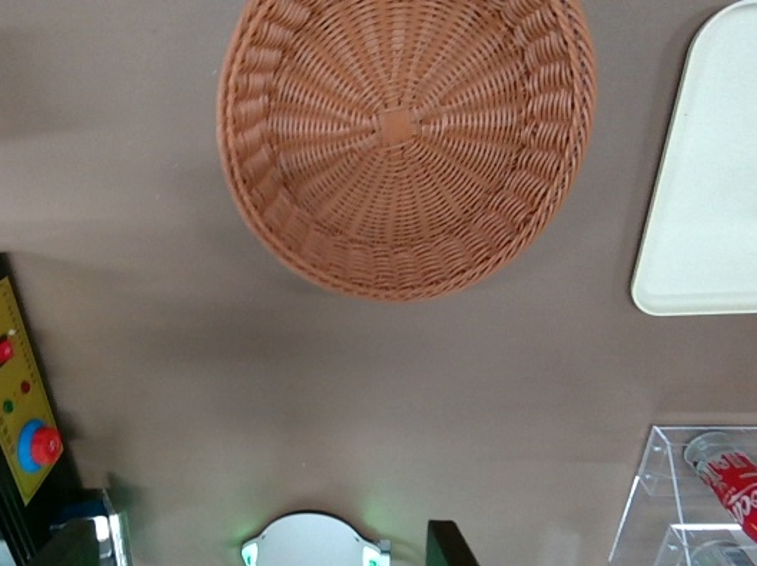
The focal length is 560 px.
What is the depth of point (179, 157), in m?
0.514
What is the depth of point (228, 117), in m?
0.439
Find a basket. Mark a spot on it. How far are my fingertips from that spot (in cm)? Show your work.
Where the fingertips would meet: at (267, 528), depth ≈ 16.3 cm
Basket: at (405, 136), depth ≈ 48.1 cm
Ahead = object depth − fingertip depth = 48.1 − 16.3 = 31.8 cm
Right of the fingertips ≈ 9.6 cm
Down from the fingertips ≈ -23.9 cm
Total distance = √(ahead² + right² + down²) = √(31.8² + 9.6² + (-23.9)²) = 40.9 cm
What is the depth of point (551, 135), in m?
0.446
